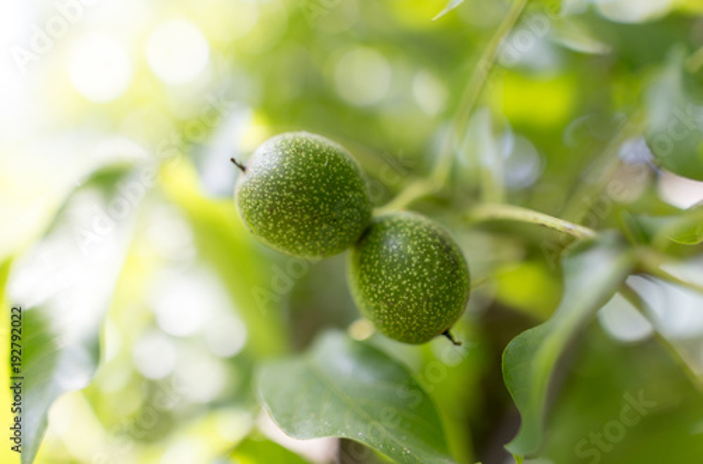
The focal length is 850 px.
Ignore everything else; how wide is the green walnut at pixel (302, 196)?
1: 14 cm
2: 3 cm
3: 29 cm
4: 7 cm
2
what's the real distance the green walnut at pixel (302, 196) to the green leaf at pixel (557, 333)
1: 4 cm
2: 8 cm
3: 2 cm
2
